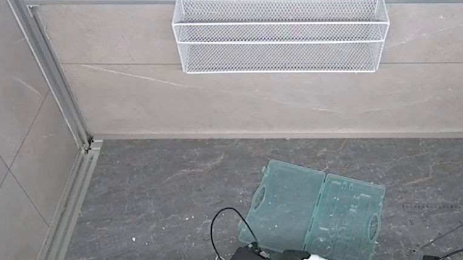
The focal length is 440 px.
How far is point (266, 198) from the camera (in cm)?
109.1
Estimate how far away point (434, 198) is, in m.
1.106
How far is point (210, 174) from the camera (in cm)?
115.4
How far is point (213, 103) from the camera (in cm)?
118.2
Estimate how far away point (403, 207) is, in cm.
108.1
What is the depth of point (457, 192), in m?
1.113
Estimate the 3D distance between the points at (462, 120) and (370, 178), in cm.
34.1
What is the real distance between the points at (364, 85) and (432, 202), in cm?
34.2
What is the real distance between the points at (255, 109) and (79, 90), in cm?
46.3
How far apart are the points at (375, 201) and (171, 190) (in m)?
0.514
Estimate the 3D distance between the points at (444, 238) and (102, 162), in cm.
89.0
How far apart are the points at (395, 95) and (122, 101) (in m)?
0.726
